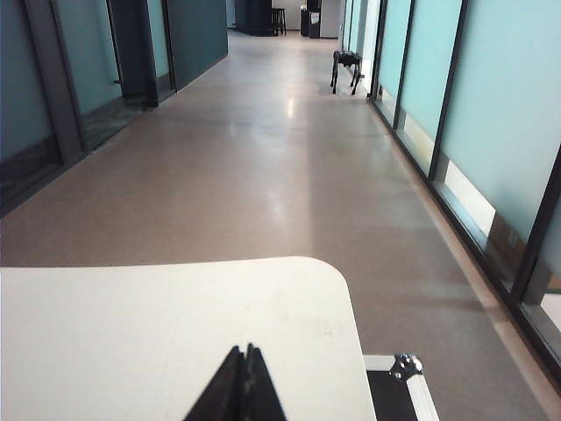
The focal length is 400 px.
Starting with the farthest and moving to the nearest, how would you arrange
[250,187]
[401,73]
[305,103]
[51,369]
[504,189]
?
[305,103], [401,73], [250,187], [504,189], [51,369]

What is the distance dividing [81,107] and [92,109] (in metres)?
0.137

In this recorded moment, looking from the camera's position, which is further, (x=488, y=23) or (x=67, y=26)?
(x=67, y=26)

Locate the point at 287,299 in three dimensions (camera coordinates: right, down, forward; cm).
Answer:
(0.1, 8.1, 35.9)

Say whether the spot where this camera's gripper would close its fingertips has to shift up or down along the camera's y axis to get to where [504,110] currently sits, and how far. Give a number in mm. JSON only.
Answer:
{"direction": "up", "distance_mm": 407}

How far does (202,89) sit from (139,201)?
2.826 m

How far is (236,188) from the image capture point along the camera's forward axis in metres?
2.248

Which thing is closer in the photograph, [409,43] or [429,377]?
[429,377]

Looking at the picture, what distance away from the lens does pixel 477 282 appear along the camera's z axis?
1531 millimetres

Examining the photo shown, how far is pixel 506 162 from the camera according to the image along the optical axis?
58.69 inches

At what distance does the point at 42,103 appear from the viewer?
218.4cm

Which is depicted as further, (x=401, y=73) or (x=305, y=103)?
(x=305, y=103)

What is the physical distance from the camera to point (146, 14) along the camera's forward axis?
3.362 metres

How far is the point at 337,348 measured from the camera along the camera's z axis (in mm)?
307

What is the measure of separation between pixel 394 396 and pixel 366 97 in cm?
406.3

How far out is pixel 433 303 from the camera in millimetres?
1418

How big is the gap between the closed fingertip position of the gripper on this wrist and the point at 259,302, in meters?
0.264

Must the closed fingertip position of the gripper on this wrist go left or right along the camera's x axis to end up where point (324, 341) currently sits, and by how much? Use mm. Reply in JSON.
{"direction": "right", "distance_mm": 40}

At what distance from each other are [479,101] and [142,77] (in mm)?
2806

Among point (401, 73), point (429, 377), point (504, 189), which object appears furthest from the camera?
point (401, 73)

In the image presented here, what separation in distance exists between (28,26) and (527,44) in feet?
7.428

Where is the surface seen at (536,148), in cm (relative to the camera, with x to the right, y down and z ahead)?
(81.7, -19.7, 130.3)

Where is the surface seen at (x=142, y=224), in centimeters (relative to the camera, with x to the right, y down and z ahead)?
(-67.2, 7.4, 187.6)

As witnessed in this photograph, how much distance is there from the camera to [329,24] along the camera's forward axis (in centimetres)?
708.3

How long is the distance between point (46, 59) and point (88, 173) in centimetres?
65.1

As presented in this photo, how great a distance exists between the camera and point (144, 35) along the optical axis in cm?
336.6

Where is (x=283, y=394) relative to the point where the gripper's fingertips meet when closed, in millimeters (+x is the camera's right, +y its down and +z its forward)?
(8, 88, 176)
